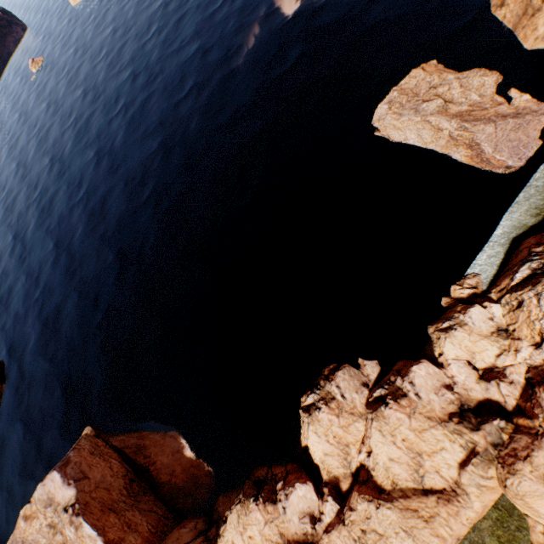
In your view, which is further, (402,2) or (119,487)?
(402,2)

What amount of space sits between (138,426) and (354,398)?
957 inches

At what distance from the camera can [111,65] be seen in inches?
2574

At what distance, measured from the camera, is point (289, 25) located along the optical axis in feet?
128

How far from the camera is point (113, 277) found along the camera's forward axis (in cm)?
4019

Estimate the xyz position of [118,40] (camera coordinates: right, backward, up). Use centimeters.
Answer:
(-3846, -6819, 5807)

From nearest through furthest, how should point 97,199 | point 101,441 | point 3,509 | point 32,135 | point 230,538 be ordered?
1. point 230,538
2. point 101,441
3. point 3,509
4. point 97,199
5. point 32,135

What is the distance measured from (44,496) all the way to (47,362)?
24.8 m

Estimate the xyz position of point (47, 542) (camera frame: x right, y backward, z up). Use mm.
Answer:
(-18740, -22672, -22566)

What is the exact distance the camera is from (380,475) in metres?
17.2

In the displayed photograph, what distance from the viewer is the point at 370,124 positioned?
2827 cm

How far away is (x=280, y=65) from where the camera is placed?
37.4 m

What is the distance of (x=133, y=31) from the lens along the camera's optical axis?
65750 millimetres

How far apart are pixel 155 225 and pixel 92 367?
21014 mm

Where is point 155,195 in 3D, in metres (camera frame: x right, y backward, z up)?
(-17.73, -41.56, 11.75)

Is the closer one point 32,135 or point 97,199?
point 97,199

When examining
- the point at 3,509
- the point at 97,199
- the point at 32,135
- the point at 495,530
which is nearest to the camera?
the point at 495,530

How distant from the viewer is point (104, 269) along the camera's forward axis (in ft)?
137

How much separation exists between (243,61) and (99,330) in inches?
1773

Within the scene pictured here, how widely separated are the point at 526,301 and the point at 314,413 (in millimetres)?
15358

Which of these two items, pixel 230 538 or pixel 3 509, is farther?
pixel 3 509

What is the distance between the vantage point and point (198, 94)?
146ft

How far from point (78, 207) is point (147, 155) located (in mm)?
18221
